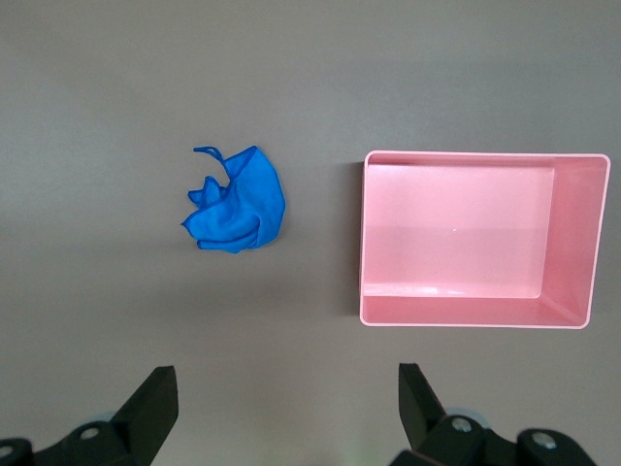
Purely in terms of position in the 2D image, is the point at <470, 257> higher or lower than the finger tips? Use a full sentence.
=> The point at <470, 257> is higher in the 2D image.
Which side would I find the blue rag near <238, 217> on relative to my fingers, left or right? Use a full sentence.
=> Relative to the end effector, the blue rag near <238, 217> falls on the left.
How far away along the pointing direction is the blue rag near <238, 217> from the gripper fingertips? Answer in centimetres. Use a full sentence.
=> Along where the gripper points, the separation between its tips and the blue rag near <238, 217> is 40.7 centimetres.
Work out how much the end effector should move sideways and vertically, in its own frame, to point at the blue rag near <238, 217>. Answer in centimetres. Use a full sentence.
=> To line the gripper up with the blue rag near <238, 217> in its own frame, it should move 9.7 centimetres to the left and 3.8 centimetres up.
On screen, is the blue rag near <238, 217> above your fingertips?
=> Yes.
